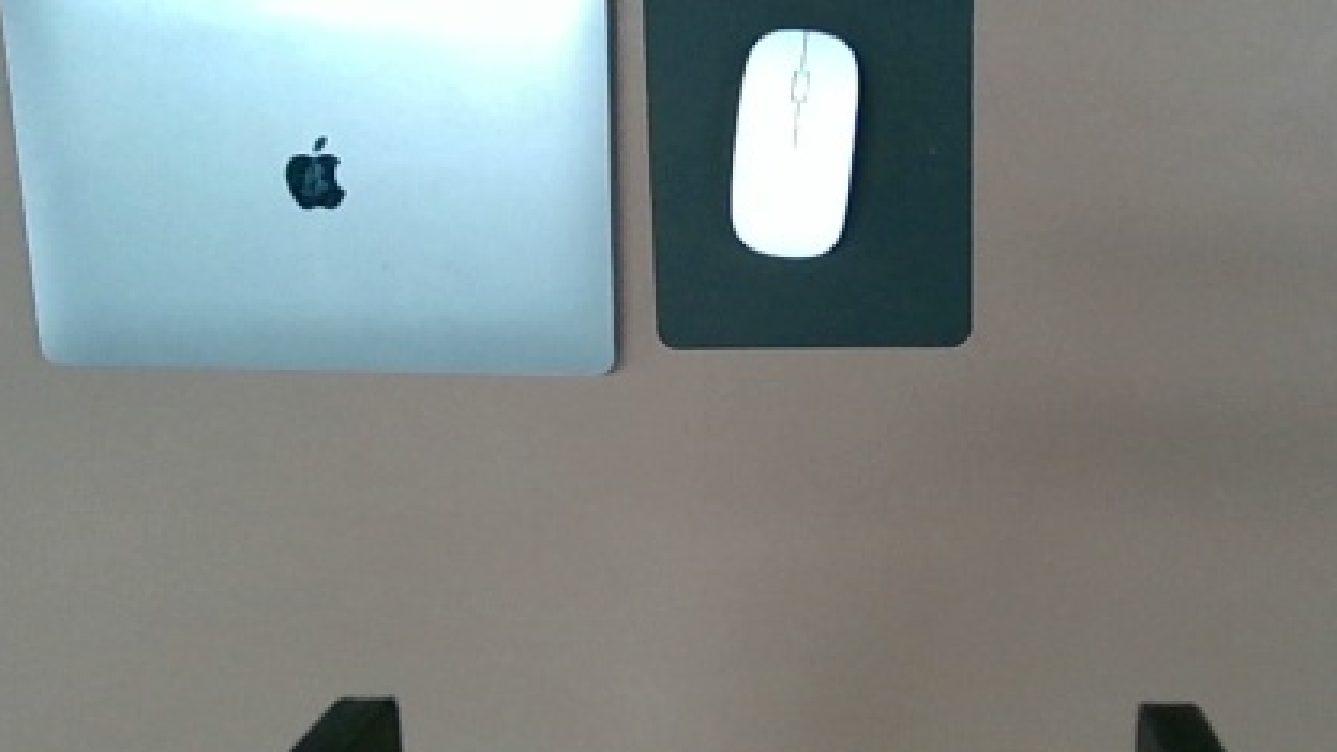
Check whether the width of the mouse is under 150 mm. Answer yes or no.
yes
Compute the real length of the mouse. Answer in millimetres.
113
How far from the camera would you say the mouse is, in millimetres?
617
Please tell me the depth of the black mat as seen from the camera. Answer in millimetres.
647
